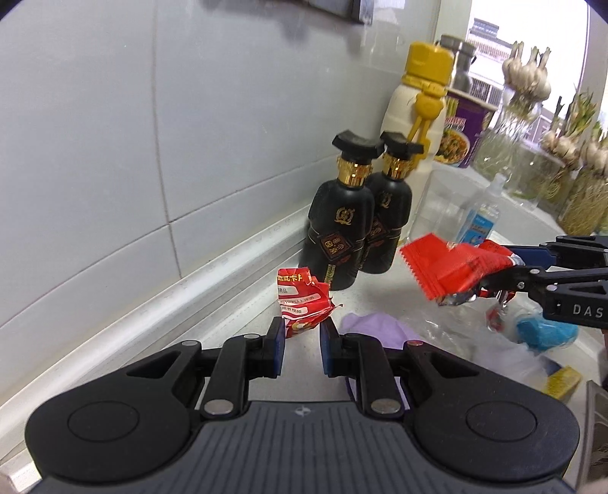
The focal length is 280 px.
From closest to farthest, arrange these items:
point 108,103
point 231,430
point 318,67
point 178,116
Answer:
point 231,430, point 108,103, point 178,116, point 318,67

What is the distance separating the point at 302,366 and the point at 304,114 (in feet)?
0.695

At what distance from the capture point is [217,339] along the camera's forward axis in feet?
0.736

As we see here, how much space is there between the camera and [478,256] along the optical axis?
149mm

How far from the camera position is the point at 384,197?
0.260 meters

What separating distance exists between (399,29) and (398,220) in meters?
0.245

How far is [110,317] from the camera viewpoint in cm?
14.9

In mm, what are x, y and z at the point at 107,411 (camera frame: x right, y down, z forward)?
(-48, 38, 45)

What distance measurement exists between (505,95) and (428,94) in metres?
0.176

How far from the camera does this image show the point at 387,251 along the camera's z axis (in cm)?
29.8

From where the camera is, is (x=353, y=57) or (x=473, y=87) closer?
(x=353, y=57)

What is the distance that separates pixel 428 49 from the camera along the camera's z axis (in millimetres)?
194

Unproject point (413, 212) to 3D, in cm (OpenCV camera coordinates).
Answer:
(13.5, -5.1, 31.5)

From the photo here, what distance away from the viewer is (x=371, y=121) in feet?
0.982

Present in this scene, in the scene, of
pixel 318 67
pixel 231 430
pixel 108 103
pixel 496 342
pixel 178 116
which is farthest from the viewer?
pixel 496 342

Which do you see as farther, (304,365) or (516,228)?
(516,228)

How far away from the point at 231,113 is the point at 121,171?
78 mm

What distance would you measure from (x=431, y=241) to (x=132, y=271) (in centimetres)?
19.9

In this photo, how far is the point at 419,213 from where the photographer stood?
0.331 m

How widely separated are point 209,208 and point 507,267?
0.700 feet

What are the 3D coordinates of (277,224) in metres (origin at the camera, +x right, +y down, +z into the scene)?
(-0.024, -0.028, 0.258)

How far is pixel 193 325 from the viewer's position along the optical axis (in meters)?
0.211

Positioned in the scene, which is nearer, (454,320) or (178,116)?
(178,116)
